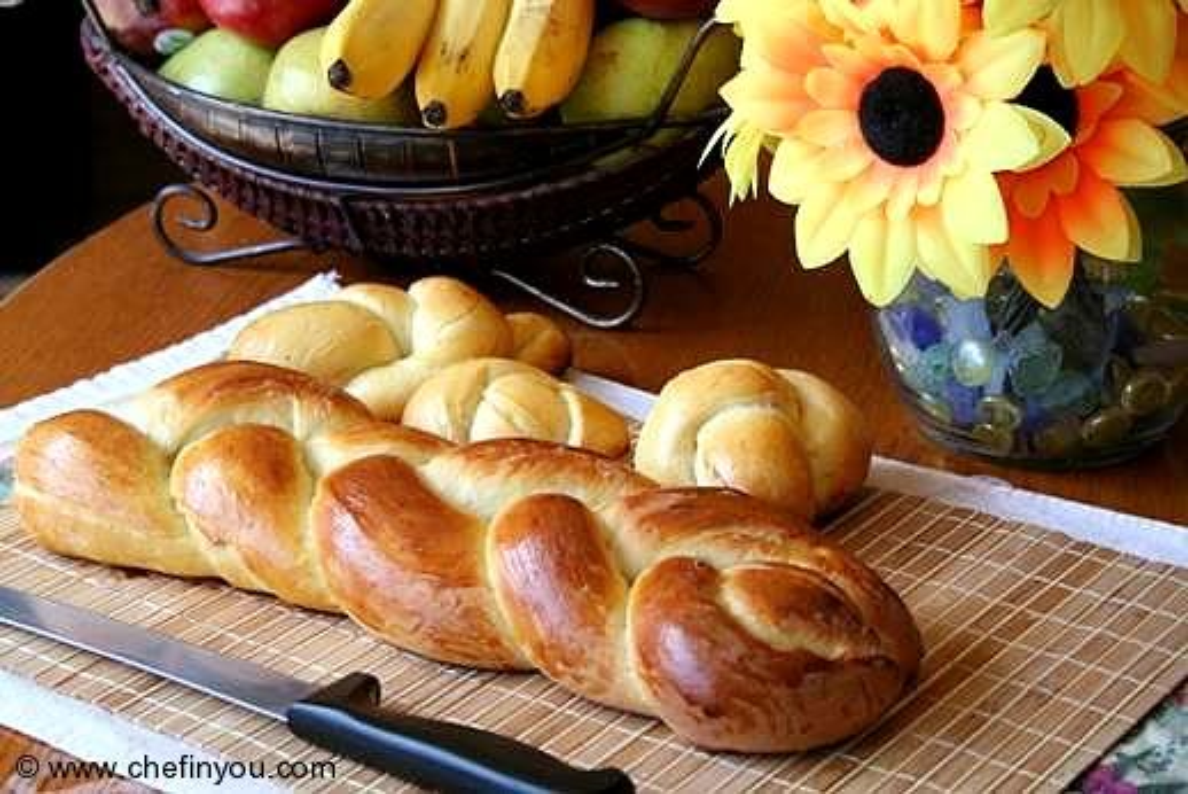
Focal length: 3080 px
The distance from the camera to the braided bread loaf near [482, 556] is 1.2 meters.
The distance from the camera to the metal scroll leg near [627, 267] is 1.6 meters.
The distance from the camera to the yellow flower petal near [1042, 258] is 1.2 meters.
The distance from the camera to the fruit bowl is 1.5 meters.
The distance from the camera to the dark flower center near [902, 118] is 1.2 meters.
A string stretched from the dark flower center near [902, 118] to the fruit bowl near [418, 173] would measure 0.3 meters.
